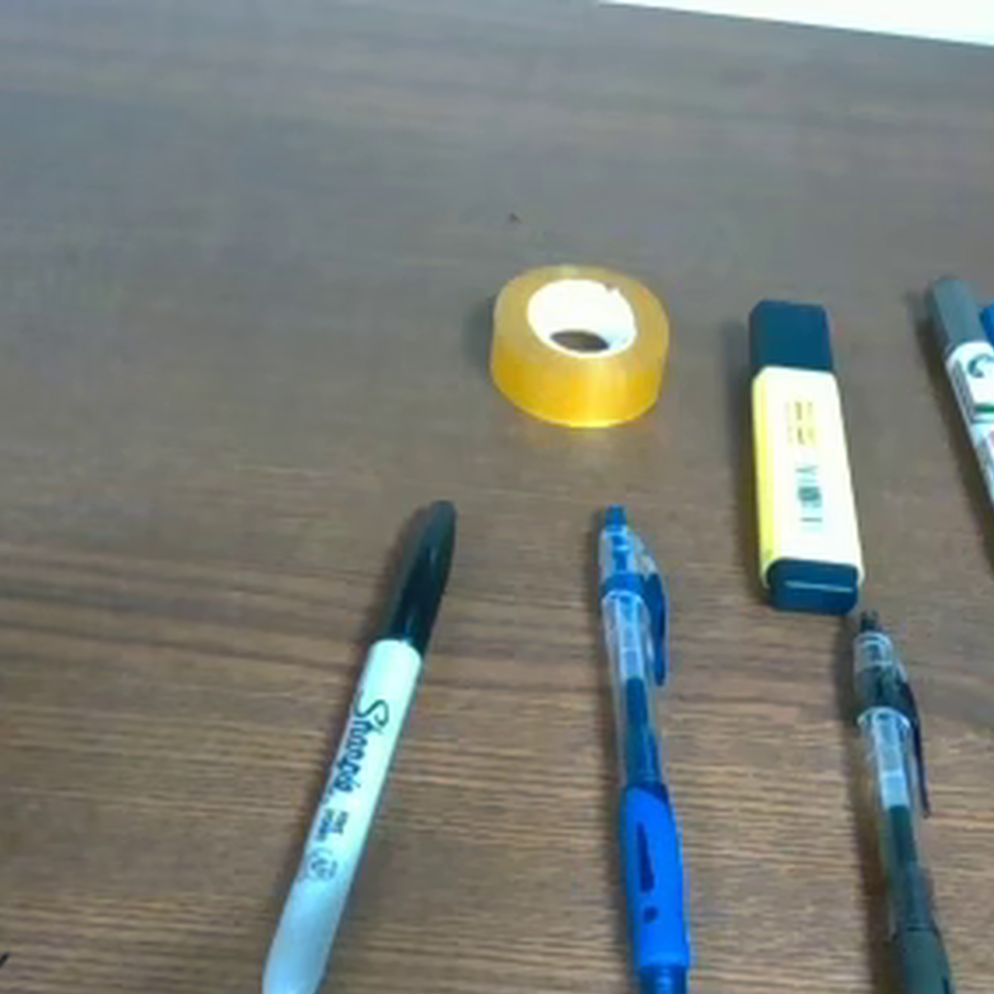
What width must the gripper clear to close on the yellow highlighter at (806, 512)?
1.0 in
